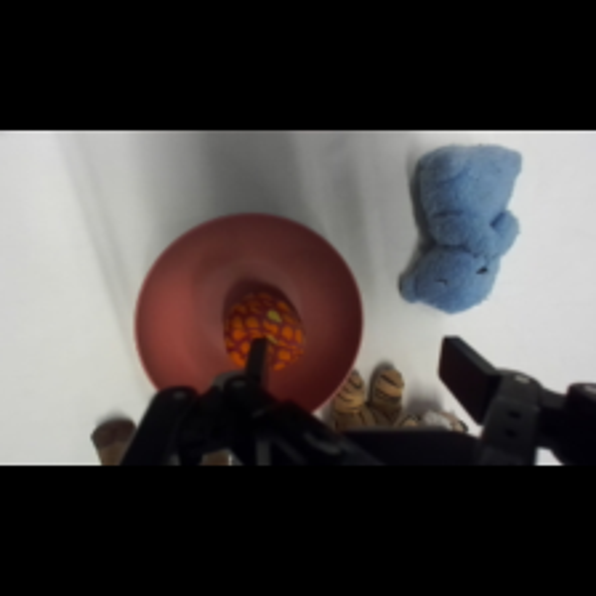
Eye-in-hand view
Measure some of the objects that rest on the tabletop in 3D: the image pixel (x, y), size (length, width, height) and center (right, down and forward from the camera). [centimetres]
blue teddy bear: [464, 192], [13.9, 7.7, 6.6], [14.4, -5.7, 28.8] cm

